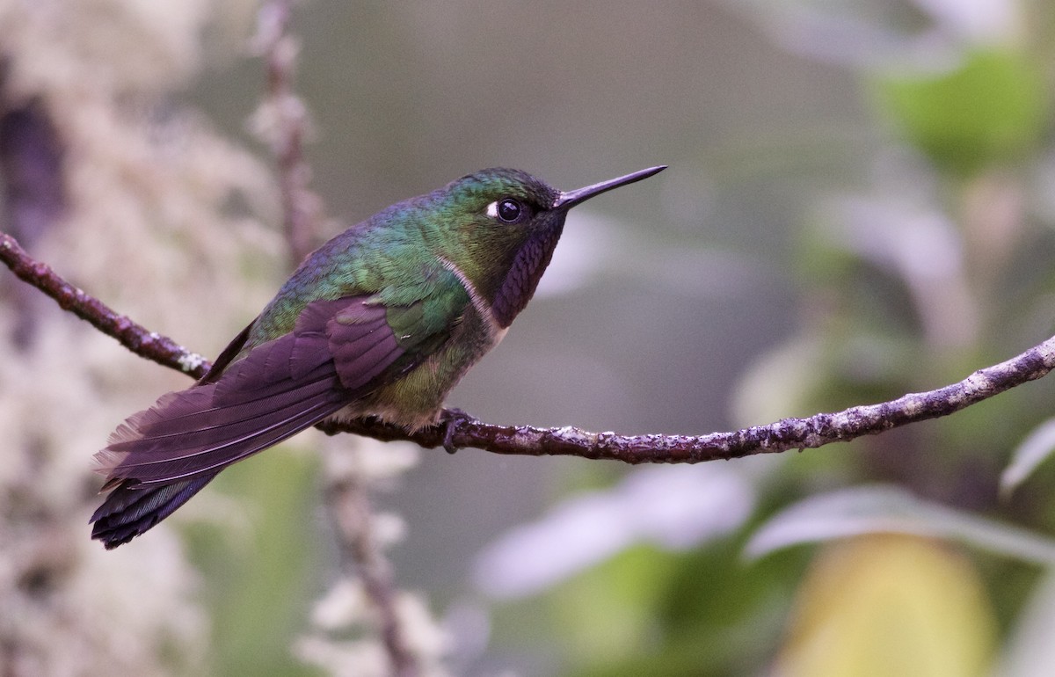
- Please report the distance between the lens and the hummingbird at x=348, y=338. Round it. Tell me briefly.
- Its depth is about 23 centimeters.
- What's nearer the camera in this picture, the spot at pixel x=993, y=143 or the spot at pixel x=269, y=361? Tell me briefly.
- The spot at pixel x=269, y=361.
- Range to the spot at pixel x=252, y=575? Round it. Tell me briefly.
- About 29 centimeters.
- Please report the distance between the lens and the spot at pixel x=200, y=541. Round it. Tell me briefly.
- About 31 centimeters.
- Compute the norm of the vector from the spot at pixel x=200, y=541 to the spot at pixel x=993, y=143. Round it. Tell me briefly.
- I'd say 18 centimeters.
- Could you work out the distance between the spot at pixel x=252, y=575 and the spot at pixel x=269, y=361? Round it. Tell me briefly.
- About 8 centimeters, straight-line.
